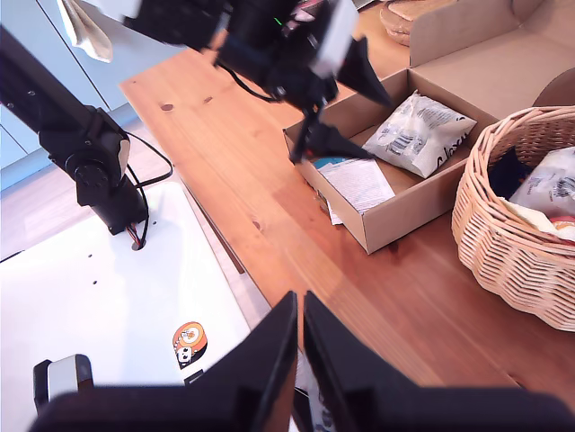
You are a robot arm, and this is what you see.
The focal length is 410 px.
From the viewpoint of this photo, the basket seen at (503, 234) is 30.7 centimetres away.
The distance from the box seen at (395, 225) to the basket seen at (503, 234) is 13.9 centimetres.
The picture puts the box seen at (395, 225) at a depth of 43.7 centimetres.
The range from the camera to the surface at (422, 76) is 55.3 centimetres.
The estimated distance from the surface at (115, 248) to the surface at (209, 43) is 32.5 centimetres.
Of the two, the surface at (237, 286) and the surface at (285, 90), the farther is the surface at (237, 286).
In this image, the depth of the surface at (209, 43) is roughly 37.3 centimetres.
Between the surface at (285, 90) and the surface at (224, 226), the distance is 21.4 centimetres.
